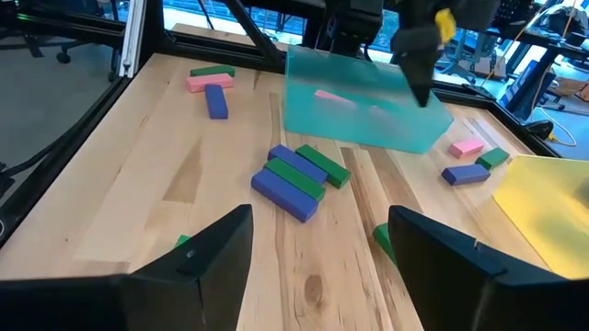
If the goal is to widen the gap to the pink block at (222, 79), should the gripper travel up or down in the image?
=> down
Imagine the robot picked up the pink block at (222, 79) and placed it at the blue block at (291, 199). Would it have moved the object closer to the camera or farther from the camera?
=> closer
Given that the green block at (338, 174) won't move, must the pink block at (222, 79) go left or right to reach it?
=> right
